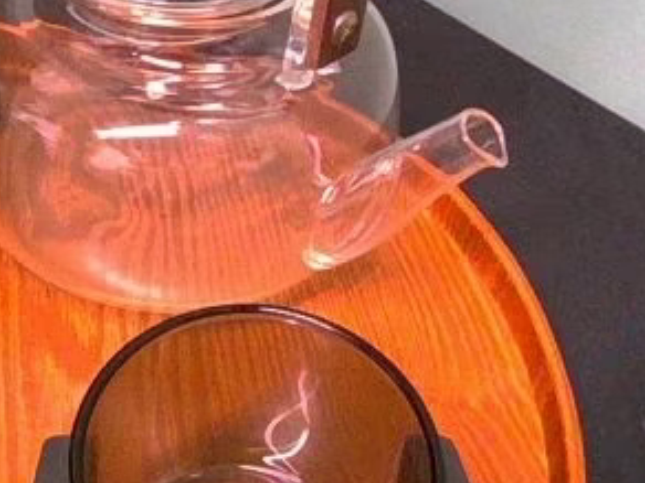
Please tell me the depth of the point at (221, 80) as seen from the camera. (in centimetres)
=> 23.1 centimetres or so.
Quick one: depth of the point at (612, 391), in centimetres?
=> It's roughly 28.5 centimetres from the lens.
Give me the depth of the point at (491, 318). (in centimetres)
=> It's 28.9 centimetres away.
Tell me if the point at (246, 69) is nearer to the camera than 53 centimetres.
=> Yes
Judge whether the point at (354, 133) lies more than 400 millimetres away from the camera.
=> No
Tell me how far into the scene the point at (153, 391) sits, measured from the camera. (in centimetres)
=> The point at (153, 391) sits about 18.4 centimetres away.
